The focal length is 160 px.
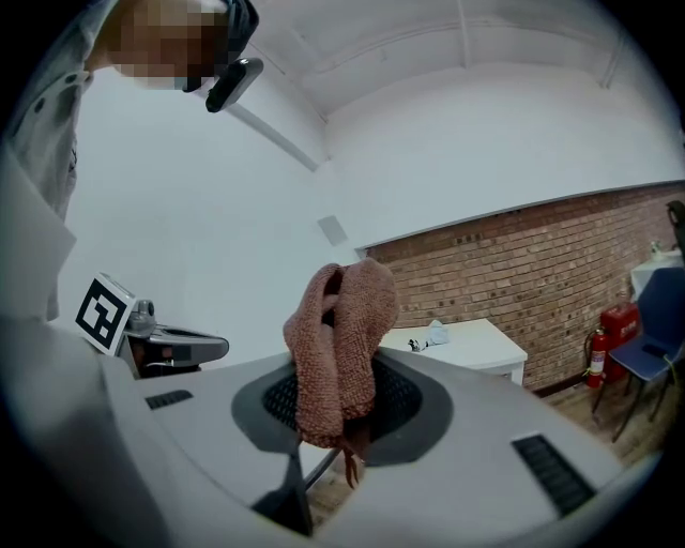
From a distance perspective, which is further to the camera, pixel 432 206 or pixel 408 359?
pixel 432 206

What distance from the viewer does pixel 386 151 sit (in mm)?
1205

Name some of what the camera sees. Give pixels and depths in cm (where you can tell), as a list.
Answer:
- blue chair (654, 320)
- red extinguisher (597, 362)
- cloth (340, 348): 8.1 cm
- brick wall (535, 279)

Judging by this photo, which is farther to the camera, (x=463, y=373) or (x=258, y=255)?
(x=258, y=255)

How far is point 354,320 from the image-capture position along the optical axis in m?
0.088

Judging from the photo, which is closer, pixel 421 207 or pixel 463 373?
pixel 463 373

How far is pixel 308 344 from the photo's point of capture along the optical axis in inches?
2.98

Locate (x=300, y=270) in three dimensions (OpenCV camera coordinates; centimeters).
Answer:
(-25.8, 1.1, 97.3)

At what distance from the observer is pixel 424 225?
104.4 cm

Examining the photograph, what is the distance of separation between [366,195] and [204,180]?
1.117 m

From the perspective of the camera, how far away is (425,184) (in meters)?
1.045

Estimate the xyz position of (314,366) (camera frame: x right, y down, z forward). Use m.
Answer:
(-0.014, 0.048, 0.072)

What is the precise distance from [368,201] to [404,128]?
0.781 metres

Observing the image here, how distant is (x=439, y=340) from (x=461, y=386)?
0.872m

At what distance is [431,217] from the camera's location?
3.349ft

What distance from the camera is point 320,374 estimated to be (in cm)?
7.1

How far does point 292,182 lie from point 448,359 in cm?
139.7

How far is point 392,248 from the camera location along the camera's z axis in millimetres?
1300
